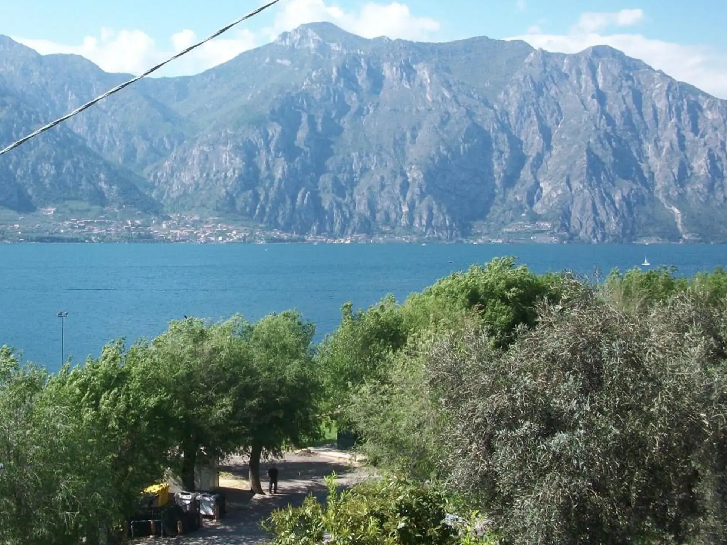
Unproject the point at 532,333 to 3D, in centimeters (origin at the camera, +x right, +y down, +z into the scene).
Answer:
(333, 122, 1652)

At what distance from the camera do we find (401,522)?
11.6 metres

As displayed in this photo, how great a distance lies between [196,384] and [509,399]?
21901 millimetres

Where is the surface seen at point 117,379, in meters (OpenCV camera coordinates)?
(-9.51, 4.16, 31.17)

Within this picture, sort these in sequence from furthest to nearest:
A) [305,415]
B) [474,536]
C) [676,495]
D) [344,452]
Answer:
[344,452] > [305,415] > [676,495] > [474,536]

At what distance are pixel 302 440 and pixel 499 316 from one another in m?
13.0

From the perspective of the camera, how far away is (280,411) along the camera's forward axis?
35.7 meters

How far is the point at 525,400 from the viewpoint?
46.6 feet

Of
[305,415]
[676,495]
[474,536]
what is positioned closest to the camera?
[474,536]

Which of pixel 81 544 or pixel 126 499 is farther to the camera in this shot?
pixel 126 499

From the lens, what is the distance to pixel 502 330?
4465 cm

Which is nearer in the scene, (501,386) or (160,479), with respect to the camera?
(501,386)

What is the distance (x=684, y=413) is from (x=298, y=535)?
6898mm

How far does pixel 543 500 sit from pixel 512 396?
1.98 meters

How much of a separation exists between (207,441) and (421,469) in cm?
1069

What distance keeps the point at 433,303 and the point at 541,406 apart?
3559cm

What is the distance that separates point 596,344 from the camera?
1462cm

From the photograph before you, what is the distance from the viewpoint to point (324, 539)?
1269 centimetres

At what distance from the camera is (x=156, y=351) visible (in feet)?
114

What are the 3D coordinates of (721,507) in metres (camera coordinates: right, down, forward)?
(6.70, 4.43, 15.94)

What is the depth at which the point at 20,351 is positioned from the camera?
43.1 meters

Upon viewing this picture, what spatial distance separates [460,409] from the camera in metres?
15.5

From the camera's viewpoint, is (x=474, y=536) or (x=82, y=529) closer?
(x=474, y=536)
